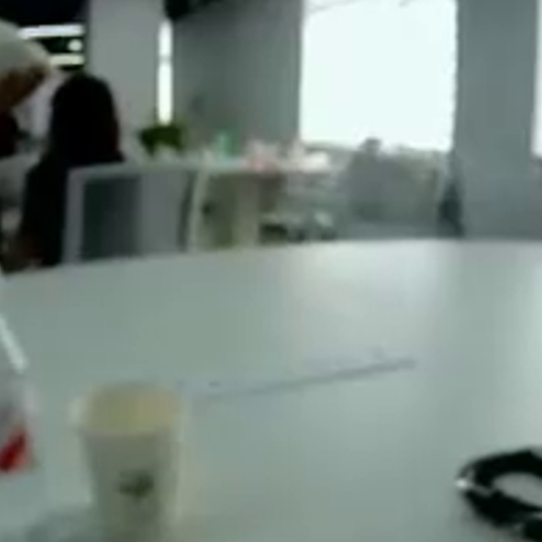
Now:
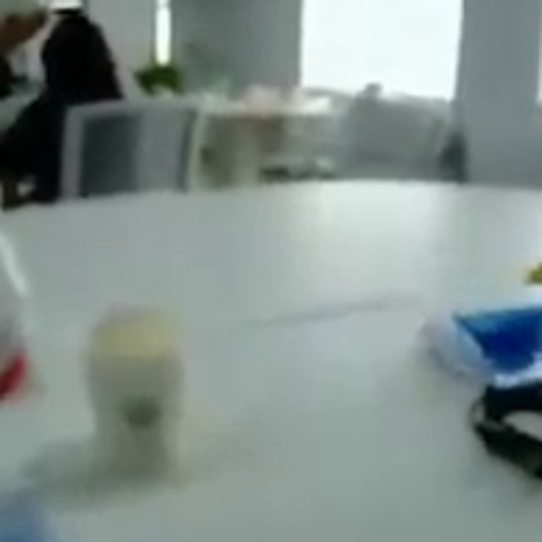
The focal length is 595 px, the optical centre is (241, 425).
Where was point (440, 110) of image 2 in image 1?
[436, 162]
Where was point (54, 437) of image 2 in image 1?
[54, 505]
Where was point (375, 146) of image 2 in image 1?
[373, 200]
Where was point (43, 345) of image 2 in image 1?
[43, 416]
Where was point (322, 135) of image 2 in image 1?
[321, 190]
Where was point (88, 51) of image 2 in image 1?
[94, 105]
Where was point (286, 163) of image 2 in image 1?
[285, 220]
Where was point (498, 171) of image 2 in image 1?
[494, 224]
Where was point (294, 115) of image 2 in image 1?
[294, 172]
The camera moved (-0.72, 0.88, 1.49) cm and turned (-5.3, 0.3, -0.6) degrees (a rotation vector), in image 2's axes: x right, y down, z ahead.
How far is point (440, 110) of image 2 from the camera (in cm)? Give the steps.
Same point in image 1: (436, 162)
Lens distortion: too large to triangulate
Estimated depth ≈ 222.0 cm
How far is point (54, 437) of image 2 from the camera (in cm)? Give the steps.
Same point in image 1: (54, 505)
Lens distortion: too large to triangulate
Estimated depth ≈ 37.7 cm
